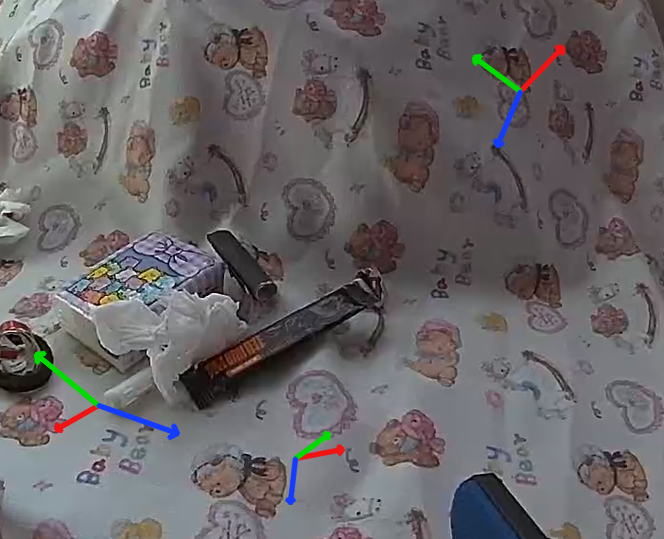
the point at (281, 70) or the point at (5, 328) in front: The point at (5, 328).
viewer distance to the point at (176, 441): 23.0 centimeters.
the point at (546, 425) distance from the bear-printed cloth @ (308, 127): 19.7 centimeters.
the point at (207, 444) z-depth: 23.0 centimeters.
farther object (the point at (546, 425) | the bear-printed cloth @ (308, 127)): The bear-printed cloth @ (308, 127).
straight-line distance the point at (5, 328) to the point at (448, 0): 30.9 centimeters.
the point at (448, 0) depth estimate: 32.2 centimeters.
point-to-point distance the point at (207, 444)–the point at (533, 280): 21.1 centimeters.
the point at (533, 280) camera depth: 33.2 centimeters.
